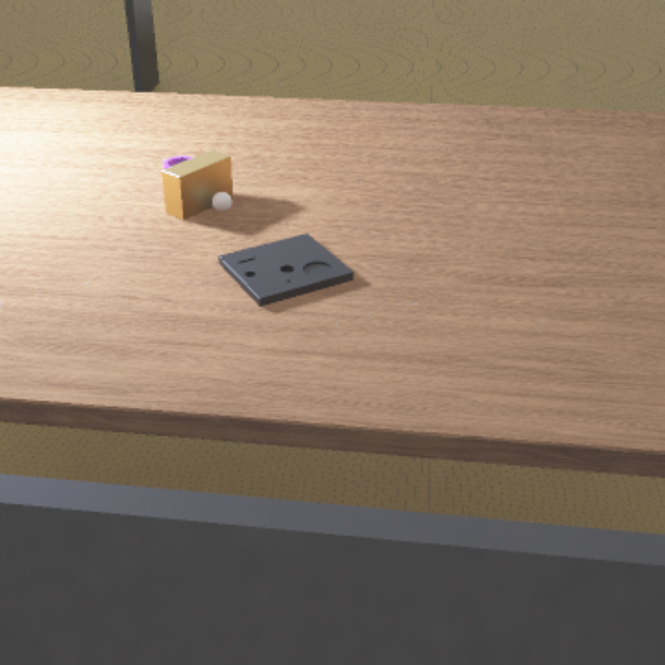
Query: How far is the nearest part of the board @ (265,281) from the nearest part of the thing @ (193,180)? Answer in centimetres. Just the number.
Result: 12.3
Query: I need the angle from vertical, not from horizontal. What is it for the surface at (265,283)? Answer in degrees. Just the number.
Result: 90
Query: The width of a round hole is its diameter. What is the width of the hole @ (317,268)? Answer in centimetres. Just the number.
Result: 3.3
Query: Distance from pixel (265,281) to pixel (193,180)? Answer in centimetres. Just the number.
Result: 21.3
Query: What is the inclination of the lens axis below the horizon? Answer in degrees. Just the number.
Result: 34
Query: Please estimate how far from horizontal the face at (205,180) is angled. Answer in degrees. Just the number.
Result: 90
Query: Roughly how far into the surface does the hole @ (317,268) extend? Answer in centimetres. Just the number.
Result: 0.4
